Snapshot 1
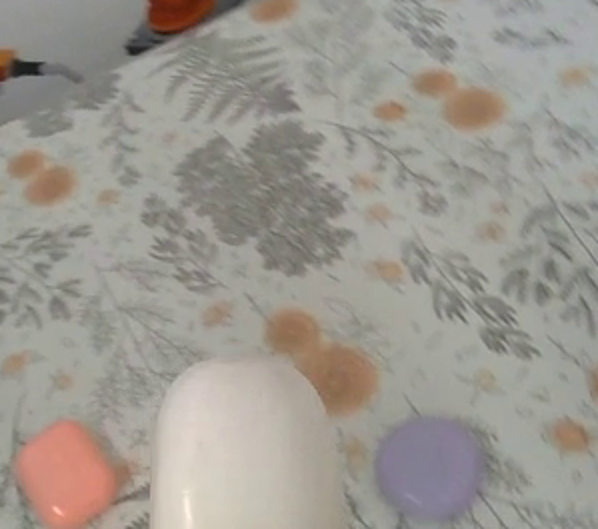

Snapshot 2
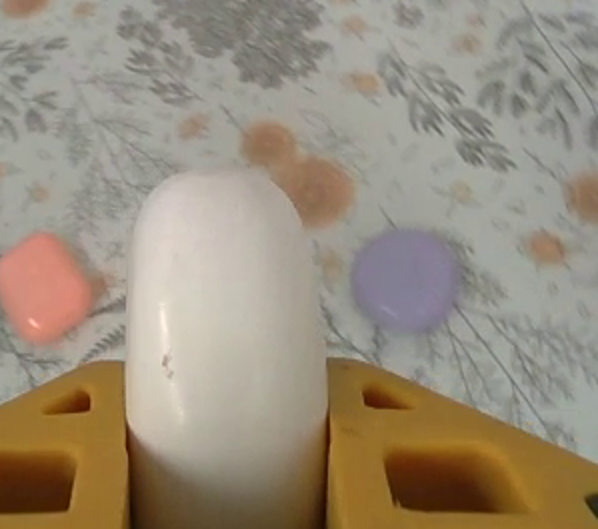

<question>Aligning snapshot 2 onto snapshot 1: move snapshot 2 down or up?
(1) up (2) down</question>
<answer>2</answer>
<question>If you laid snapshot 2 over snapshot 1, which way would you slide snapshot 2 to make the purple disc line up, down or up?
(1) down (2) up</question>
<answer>1</answer>
